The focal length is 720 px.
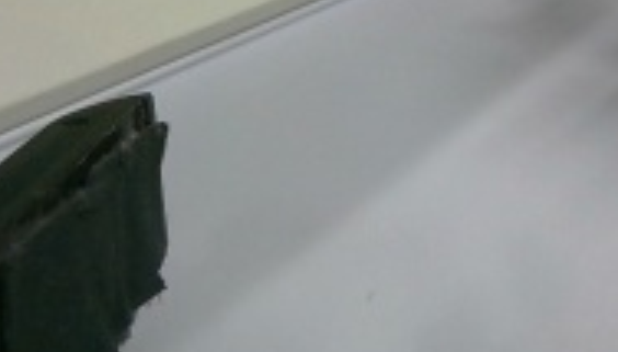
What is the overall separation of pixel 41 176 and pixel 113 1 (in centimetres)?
20.1

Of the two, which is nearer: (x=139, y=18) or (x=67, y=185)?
(x=67, y=185)

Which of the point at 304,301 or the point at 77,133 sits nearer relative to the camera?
the point at 77,133

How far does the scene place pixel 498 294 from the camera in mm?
216

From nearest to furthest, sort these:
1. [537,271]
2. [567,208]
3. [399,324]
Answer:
[399,324]
[537,271]
[567,208]

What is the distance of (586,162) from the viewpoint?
0.266 metres

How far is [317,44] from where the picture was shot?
291mm

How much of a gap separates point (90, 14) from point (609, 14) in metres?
0.253

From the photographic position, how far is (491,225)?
23.6 cm

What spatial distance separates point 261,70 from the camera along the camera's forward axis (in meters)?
0.273

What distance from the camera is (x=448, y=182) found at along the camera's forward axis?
247 mm

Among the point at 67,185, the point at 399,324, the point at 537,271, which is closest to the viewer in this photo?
the point at 67,185

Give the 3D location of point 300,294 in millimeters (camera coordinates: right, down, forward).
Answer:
(-2, 33, 207)

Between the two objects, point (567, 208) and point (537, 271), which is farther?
point (567, 208)

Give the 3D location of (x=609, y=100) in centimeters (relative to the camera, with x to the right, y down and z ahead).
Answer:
(13.1, -3.3, 29.7)

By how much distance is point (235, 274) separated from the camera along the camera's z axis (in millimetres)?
208

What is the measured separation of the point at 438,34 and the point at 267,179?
12.2cm

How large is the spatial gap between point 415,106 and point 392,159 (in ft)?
0.109

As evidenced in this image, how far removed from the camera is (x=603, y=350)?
20.7 centimetres

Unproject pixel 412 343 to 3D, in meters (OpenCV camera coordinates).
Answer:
(0.029, 0.046, 0.200)

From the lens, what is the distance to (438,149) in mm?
258

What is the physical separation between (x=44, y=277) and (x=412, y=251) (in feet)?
0.535
